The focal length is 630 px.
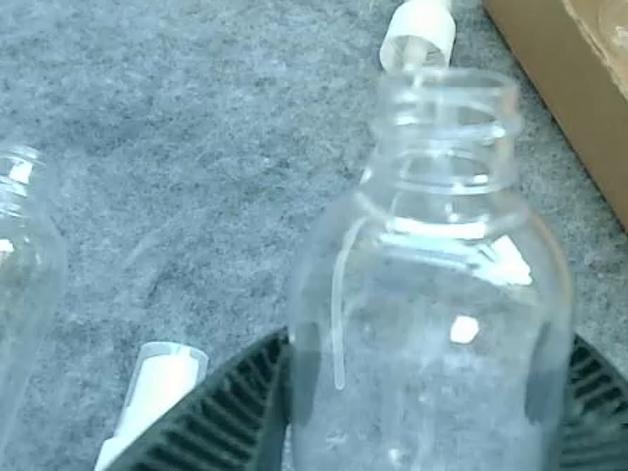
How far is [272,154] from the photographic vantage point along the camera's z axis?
204mm

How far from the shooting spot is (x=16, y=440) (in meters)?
0.172

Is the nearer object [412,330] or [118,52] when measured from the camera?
[412,330]

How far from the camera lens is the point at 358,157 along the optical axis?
0.202 metres

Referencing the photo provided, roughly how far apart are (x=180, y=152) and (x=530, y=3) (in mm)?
120

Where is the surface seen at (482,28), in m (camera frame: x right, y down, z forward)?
(0.061, -0.075, 0.222)

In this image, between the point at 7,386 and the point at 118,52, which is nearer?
the point at 7,386

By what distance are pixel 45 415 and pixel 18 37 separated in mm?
132

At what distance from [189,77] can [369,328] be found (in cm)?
13.8

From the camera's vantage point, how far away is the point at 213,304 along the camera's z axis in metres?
0.184

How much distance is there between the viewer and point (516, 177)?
7.12 inches

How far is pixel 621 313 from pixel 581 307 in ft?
0.038

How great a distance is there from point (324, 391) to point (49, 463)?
0.301ft

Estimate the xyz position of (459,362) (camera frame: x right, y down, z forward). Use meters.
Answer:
(0.025, 0.022, 0.107)

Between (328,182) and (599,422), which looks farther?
(328,182)

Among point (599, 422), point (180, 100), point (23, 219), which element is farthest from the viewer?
point (180, 100)

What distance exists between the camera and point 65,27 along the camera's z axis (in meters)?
0.230

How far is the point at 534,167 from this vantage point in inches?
7.76

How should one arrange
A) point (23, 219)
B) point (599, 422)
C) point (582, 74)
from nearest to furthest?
point (599, 422) → point (582, 74) → point (23, 219)

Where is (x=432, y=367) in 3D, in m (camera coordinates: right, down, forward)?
(0.020, 0.023, 0.107)

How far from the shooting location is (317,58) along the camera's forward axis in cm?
22.0

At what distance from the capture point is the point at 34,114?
0.215 metres

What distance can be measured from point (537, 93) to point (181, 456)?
16.9 cm
